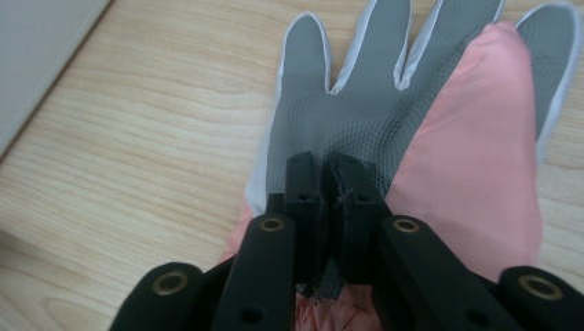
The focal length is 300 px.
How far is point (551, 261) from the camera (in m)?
0.11
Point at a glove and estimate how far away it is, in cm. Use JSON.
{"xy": [445, 115], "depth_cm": 9.9}
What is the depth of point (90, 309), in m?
0.14
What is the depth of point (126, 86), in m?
0.18
